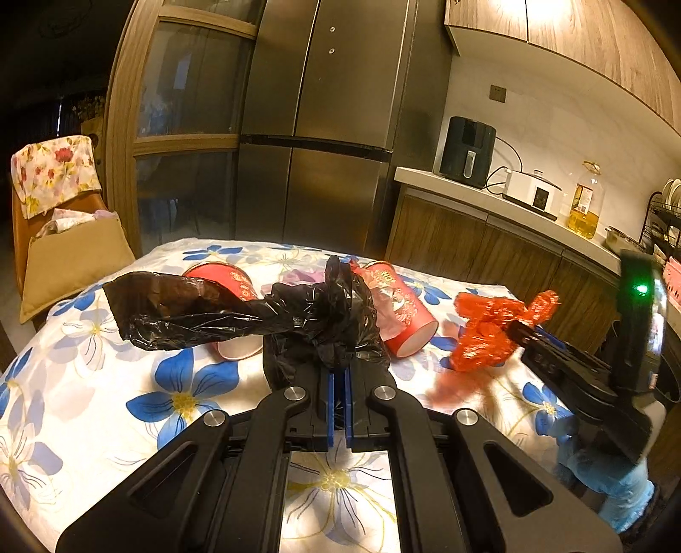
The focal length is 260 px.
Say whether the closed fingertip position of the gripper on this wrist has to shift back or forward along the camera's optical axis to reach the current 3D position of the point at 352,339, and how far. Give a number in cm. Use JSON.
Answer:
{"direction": "back", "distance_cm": 2.1}

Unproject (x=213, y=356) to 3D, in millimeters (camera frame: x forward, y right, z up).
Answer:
(206, -110, -68)

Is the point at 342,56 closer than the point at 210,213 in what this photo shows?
Yes

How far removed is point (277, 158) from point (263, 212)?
24.1cm

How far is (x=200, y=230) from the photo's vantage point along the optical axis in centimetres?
114.5

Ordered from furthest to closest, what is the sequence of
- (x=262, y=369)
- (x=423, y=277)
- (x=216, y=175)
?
1. (x=216, y=175)
2. (x=423, y=277)
3. (x=262, y=369)

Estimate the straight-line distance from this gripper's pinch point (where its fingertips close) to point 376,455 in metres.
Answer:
0.10

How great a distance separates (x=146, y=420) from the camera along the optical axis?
0.425ft

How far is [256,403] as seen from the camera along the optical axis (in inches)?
6.96

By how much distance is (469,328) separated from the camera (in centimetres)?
22.8

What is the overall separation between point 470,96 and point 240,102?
1158 mm

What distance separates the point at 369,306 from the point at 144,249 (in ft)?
3.83

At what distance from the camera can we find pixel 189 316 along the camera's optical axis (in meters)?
0.11

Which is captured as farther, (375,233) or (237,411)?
(375,233)

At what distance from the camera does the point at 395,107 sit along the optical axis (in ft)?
2.21

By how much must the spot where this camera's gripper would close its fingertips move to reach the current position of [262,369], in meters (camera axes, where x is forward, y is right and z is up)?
(0.078, -0.065, -0.043)

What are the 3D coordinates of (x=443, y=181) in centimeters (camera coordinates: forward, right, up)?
(76.0, 33.8, 31.5)

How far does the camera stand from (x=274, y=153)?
935mm

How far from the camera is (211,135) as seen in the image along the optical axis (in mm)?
948

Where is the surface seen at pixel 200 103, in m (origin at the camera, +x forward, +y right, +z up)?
(0.851, -0.611, 0.774)

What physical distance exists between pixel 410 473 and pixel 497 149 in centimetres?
143.8

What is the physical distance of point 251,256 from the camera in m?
0.41

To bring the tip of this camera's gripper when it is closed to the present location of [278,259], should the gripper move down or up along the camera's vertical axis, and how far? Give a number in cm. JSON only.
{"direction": "up", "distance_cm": 6.5}

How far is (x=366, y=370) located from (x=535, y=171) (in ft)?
4.05

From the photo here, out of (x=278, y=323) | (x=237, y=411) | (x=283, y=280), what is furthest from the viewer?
(x=283, y=280)

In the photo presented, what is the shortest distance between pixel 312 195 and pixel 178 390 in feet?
2.75

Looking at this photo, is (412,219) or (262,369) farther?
(412,219)
